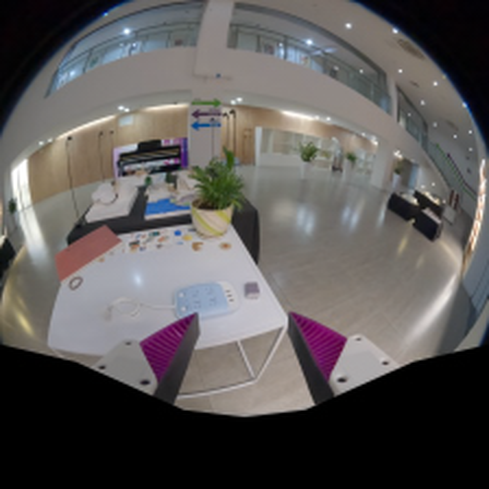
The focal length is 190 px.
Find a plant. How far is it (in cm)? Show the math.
Position in the image: (219, 186)
Edges: (196, 184), (239, 177)
Apparent size = √((239 − 196)² + (184 − 177)²) = 44 px
Physical size ≈ 17.1 cm
Distance from the camera = focal length × physical size / apparent size = 190 × 17.1 / 44 = 73.8 cm
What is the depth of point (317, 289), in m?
1.74
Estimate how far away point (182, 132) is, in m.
4.66
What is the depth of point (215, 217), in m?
0.73
